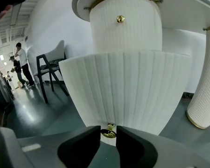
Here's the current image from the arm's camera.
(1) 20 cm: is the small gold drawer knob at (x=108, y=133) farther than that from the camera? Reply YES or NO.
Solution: NO.
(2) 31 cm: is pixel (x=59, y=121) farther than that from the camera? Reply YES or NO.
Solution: YES.
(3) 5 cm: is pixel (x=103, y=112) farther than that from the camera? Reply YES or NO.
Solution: YES.
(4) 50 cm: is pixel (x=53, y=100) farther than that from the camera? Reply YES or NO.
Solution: YES.
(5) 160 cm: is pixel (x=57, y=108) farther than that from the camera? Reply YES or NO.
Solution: NO.
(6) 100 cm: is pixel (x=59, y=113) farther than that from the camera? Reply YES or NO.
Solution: NO.
